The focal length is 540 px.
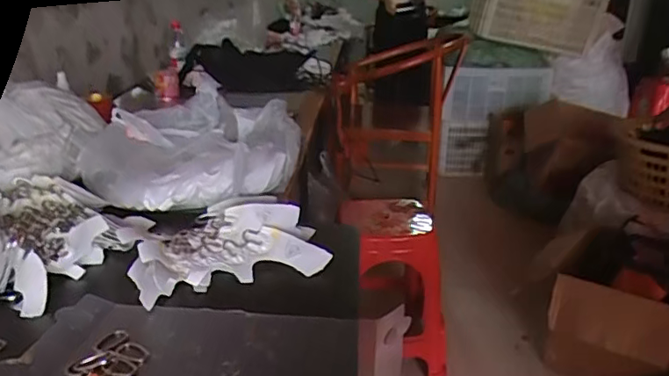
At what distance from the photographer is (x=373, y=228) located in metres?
1.500

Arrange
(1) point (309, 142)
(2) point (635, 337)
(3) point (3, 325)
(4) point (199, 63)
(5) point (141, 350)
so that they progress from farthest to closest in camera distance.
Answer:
(1) point (309, 142), (4) point (199, 63), (2) point (635, 337), (3) point (3, 325), (5) point (141, 350)

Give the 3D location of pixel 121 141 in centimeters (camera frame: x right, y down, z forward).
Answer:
(-34.6, -7.5, 87.0)

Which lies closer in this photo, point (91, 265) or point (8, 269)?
point (8, 269)

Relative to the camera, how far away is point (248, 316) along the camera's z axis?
52.8 centimetres

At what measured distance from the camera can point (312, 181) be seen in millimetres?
2015

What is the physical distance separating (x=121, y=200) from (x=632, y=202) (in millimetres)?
1773

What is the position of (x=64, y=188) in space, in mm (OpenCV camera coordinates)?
(-357, 1, 707)

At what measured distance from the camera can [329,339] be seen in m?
0.496

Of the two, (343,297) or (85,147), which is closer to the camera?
(343,297)

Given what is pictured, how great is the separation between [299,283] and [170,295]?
0.141 meters

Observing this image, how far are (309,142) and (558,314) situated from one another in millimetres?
1041

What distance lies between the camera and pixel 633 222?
5.563 feet

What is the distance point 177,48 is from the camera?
1.862 meters

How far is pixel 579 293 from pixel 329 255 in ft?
3.456

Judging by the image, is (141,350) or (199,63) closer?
(141,350)

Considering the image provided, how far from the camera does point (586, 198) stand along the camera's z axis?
2055mm

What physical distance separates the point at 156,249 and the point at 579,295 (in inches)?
47.45

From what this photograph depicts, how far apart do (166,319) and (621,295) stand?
1.254 m

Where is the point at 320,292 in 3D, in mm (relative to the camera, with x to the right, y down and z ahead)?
(-16, 120, 612)

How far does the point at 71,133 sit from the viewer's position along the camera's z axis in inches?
32.61

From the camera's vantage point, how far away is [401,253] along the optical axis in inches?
56.81

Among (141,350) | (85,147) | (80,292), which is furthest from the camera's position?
(85,147)
